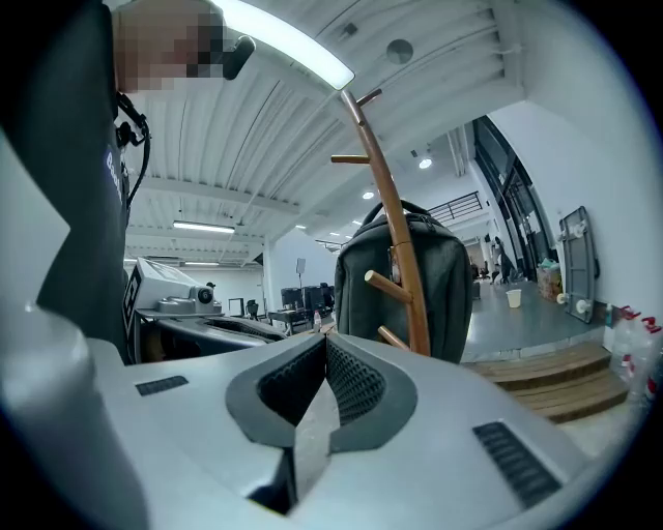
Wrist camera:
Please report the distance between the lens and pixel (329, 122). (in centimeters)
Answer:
139.0 centimeters.
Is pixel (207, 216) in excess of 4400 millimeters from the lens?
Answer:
No.
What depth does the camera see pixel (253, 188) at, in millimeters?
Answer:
2251 millimeters.
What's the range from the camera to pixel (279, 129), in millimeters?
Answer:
1367 millimeters.
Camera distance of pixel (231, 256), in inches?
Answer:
163.2 inches.
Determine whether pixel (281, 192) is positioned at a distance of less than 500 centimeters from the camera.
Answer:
Yes.
